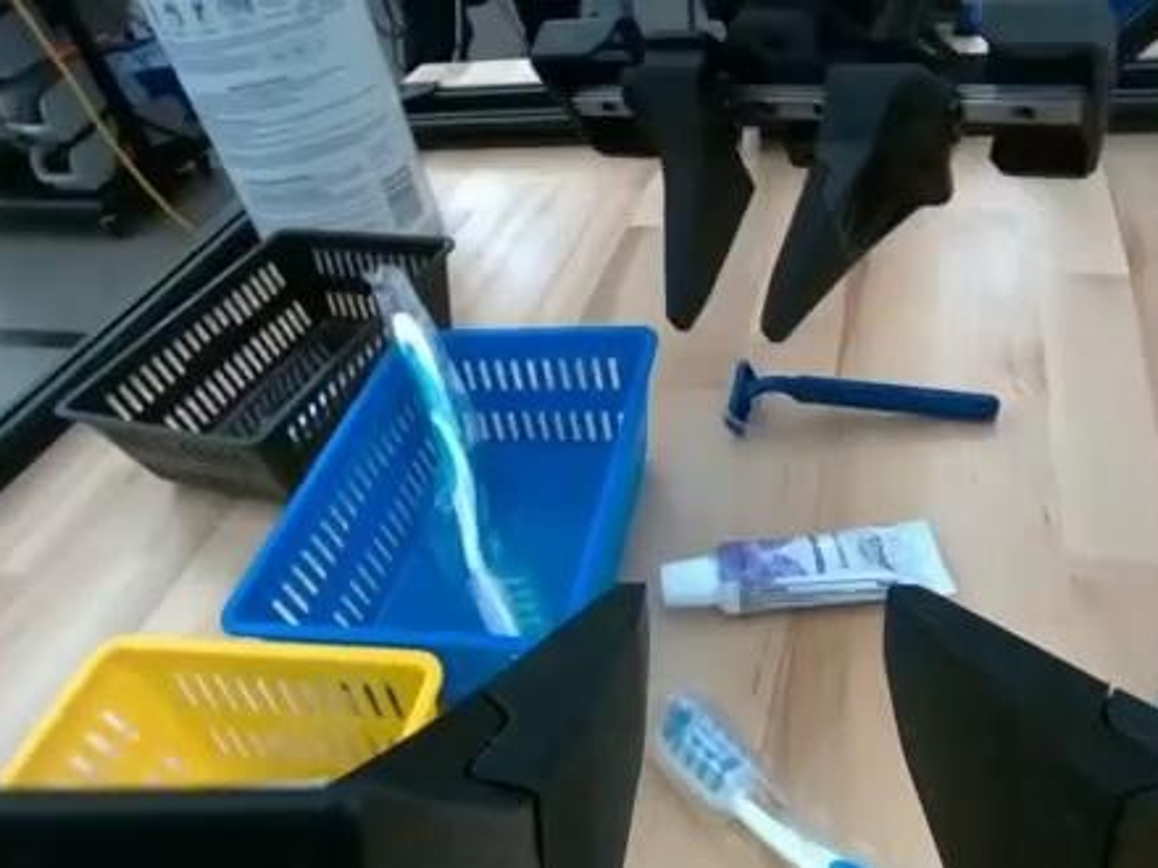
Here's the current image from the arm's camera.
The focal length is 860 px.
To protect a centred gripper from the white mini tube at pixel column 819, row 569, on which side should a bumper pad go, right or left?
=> Right
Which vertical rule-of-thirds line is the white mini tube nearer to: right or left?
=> Right
